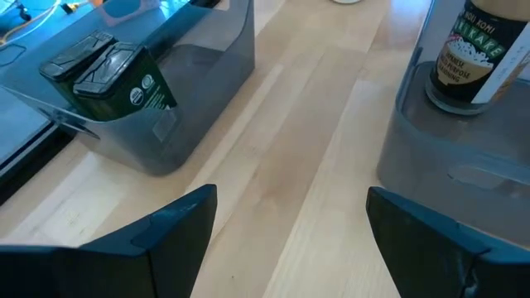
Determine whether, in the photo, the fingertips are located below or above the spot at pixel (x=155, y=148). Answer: below
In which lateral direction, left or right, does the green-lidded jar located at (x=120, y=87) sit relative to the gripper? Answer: left
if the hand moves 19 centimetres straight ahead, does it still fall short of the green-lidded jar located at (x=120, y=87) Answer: no
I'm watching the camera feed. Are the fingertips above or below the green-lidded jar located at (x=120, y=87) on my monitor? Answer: below
